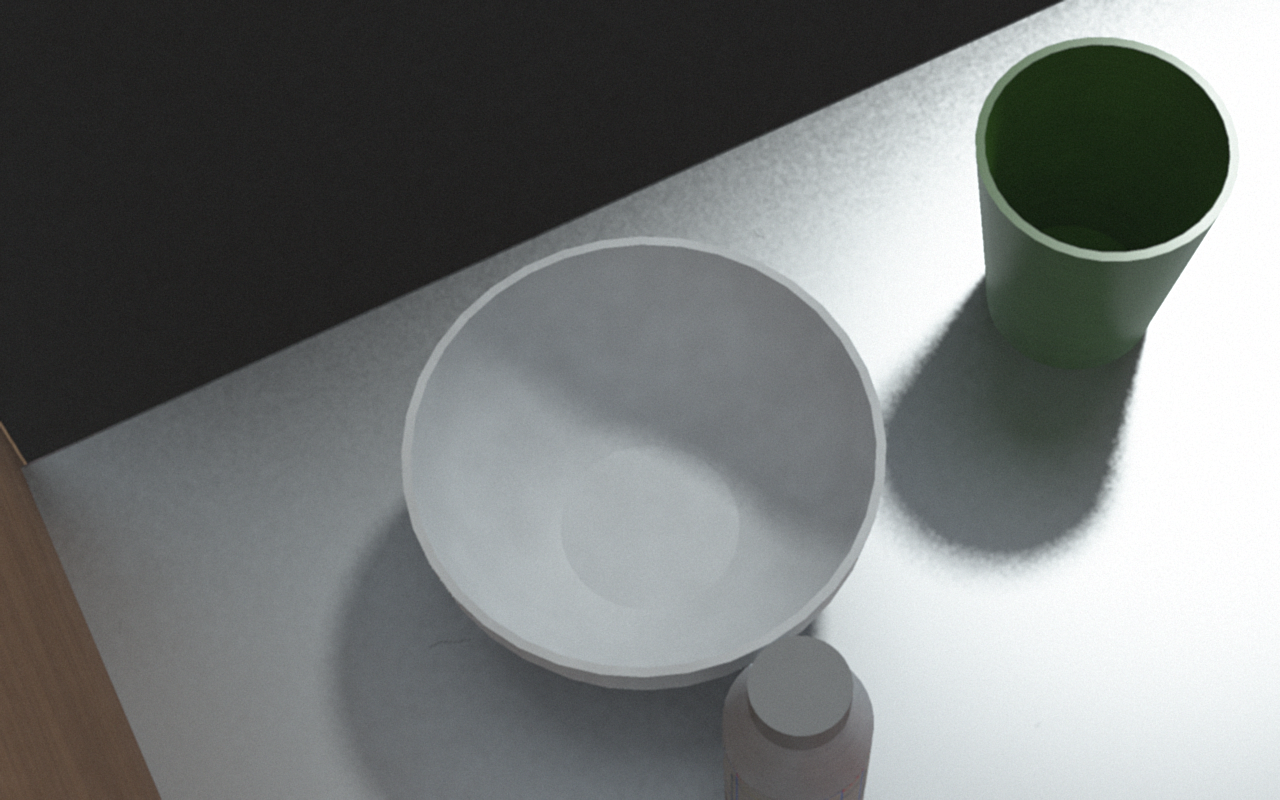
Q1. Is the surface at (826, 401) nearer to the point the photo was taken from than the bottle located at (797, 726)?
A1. no

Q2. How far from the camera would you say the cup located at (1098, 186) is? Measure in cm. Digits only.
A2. 85.0

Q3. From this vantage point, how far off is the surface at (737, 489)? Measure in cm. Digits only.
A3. 83.0

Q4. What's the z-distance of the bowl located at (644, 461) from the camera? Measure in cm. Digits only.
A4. 83.7

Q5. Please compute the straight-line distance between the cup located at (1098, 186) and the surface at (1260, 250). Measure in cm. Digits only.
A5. 6.6

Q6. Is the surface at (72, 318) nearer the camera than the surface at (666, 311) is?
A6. no

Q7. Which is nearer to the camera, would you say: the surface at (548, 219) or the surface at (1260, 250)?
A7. surface at (1260, 250)

